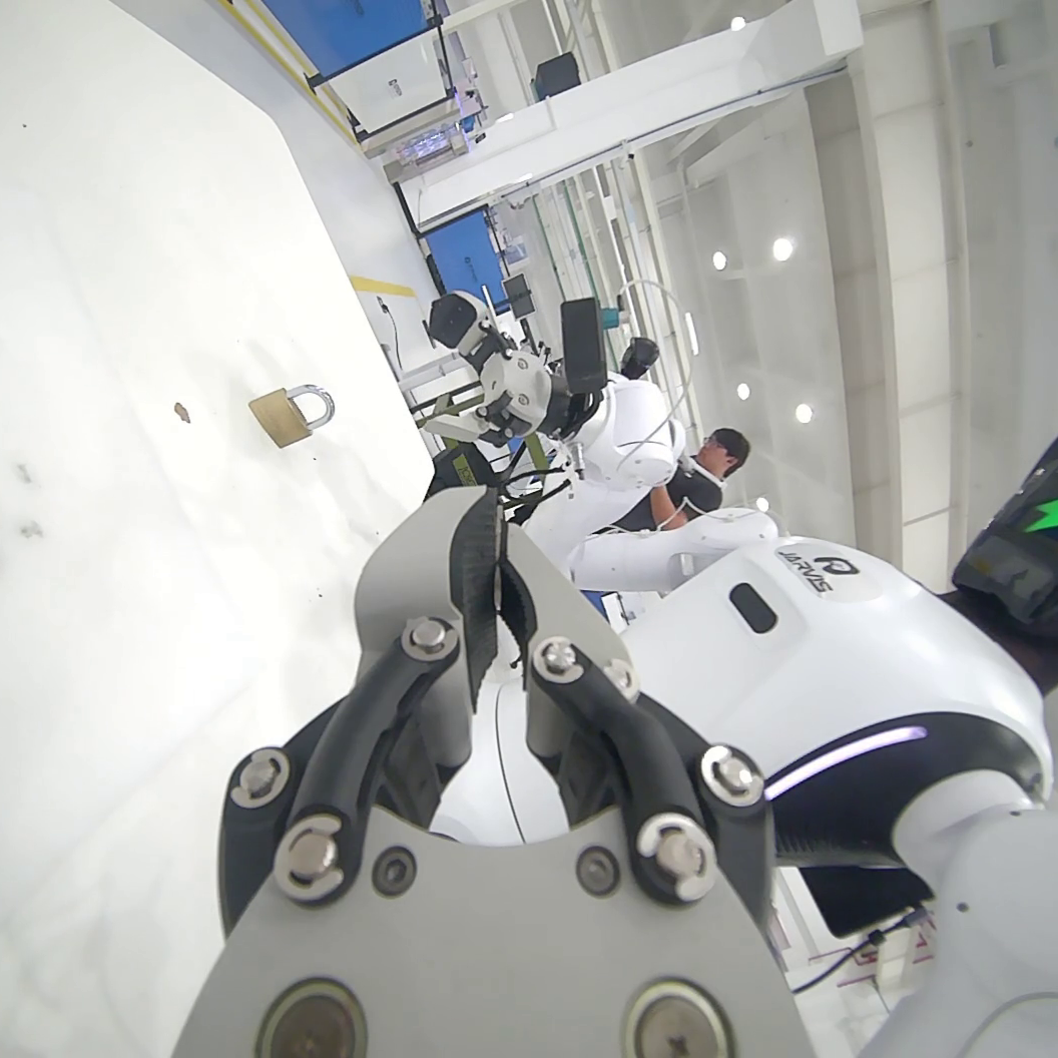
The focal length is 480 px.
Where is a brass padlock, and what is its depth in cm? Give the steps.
Pixel: (278, 413)
Edge pixels: (285, 390), (305, 437)
Span in pixels = sqrt((305 - 285)^2 + (437 - 390)^2) = 51 px
Physical span: about 4.1 cm
Distance = focal length * physical span / span in pixels = 480 * 4.1 / 51 = 38.6 cm
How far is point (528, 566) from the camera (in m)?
0.114
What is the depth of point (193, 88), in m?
0.458
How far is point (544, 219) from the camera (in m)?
5.200
